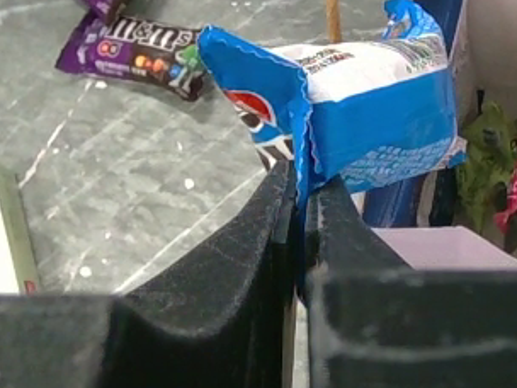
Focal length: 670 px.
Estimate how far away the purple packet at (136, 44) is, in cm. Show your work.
Real size ≈ 4.9 cm
Opposite edges: (128, 81), (142, 20)
Size in the image = √((142 − 128)² + (81 − 20)²) = 63 px
Distance = focal length × real size / size in the image = 670 × 4.9 / 63 = 52.1 cm
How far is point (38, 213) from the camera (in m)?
0.493
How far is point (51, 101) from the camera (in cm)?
52.3
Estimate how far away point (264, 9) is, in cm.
52.3
